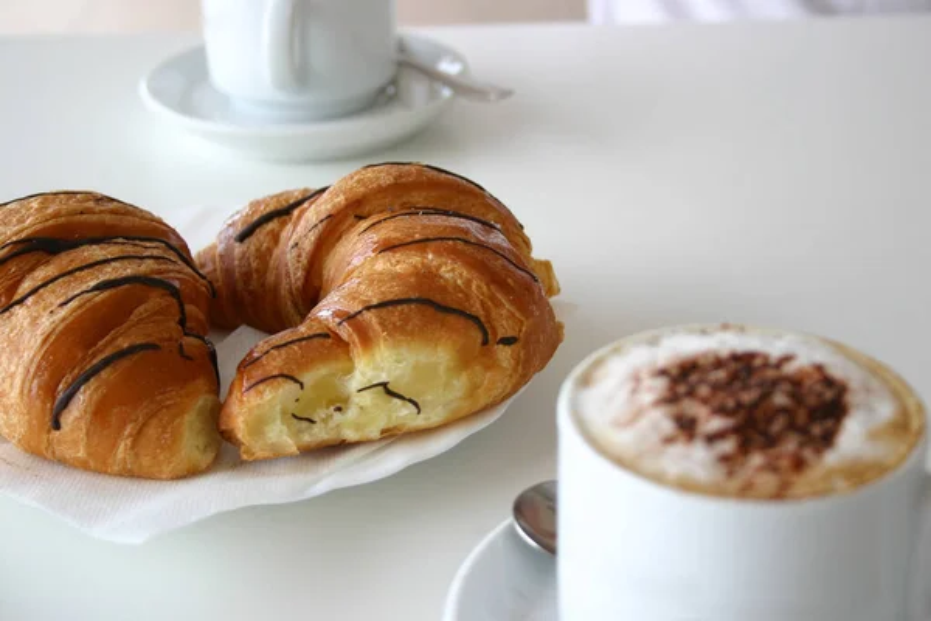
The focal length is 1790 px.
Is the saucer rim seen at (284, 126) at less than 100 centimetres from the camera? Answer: yes
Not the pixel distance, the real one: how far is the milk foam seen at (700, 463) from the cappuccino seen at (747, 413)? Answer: They're about 1.9 centimetres apart.
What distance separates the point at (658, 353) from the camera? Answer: It's 46.6 centimetres away.
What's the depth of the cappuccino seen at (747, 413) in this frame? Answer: Around 44.3 centimetres.
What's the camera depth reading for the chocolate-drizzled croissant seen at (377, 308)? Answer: 55.6 centimetres or so.
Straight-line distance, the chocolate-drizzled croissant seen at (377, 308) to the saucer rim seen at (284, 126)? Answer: Best guess: 24.4 centimetres.
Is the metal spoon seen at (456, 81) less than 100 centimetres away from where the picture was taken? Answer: yes
